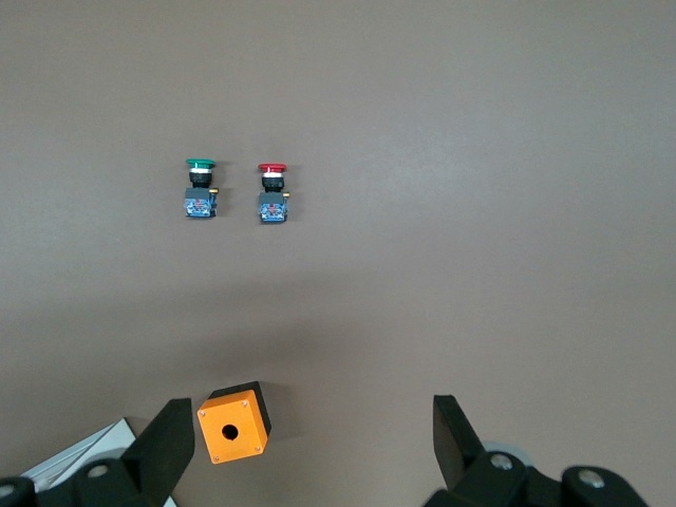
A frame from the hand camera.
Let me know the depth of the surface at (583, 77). approx. 0.544 m
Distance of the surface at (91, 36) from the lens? approx. 0.555 m
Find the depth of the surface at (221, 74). approx. 0.556 m
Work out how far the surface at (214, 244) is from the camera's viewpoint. approx. 0.580 m
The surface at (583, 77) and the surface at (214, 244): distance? approx. 0.554 m
